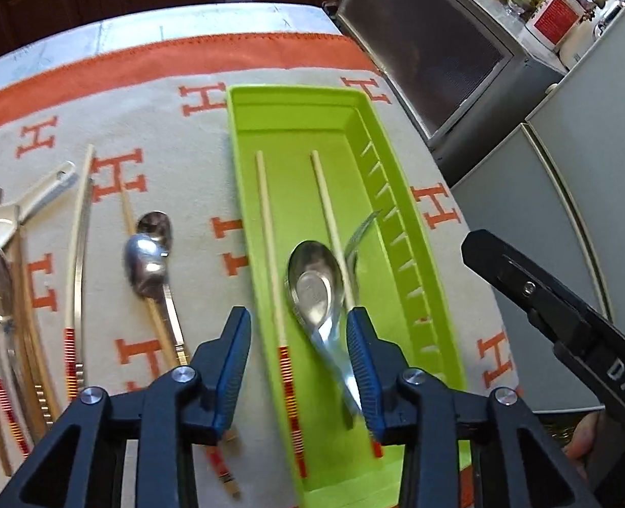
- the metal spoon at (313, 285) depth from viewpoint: 20.8 cm
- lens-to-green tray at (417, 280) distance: 20.9 cm
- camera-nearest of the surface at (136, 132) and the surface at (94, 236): the surface at (94, 236)
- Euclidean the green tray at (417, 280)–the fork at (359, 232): 5.9 cm
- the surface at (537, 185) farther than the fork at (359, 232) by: 20.5 cm
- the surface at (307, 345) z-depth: 20.1 cm
